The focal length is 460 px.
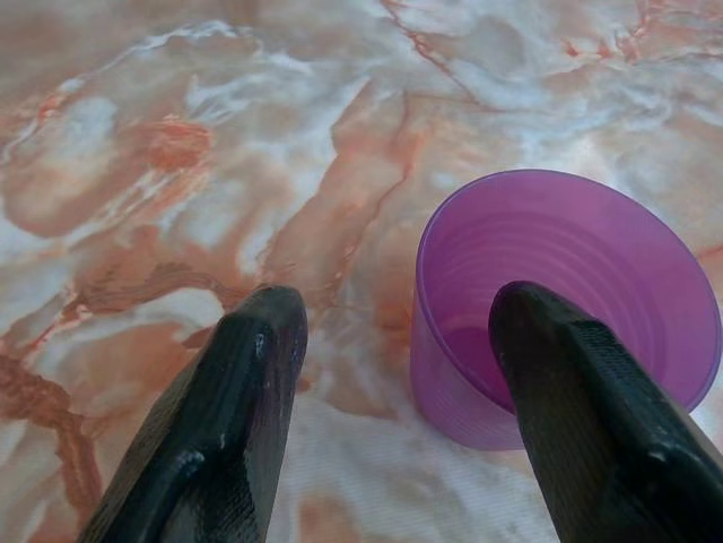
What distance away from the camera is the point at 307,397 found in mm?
171

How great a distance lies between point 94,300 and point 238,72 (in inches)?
6.26

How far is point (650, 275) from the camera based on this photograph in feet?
0.43

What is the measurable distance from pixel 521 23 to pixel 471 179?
15.7 cm

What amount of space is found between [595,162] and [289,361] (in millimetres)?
225

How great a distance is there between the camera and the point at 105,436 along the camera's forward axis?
16.0 cm

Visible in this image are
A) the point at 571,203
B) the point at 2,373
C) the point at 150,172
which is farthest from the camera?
the point at 150,172

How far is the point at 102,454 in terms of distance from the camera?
0.16 metres

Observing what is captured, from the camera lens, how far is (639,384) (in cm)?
6.2

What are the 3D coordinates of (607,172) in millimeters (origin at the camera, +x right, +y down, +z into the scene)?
(130, -53, 244)

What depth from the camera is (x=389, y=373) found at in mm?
178

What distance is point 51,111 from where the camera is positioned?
0.25 meters

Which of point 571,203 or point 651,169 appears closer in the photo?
point 571,203

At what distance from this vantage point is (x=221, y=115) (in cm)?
25.2

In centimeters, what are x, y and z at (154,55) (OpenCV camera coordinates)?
(-12.9, -13.1, 27.7)

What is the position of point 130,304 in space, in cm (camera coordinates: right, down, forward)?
(-9.7, 1.4, 18.8)

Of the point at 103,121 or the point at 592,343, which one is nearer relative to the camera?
the point at 592,343

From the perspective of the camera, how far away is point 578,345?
6.9 centimetres

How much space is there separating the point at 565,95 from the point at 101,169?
264mm

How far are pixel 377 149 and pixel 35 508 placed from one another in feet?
0.67

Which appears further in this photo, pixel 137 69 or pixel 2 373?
pixel 137 69

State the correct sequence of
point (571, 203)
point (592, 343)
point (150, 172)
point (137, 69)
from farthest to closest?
point (137, 69) → point (150, 172) → point (571, 203) → point (592, 343)

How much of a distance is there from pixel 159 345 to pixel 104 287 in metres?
0.04
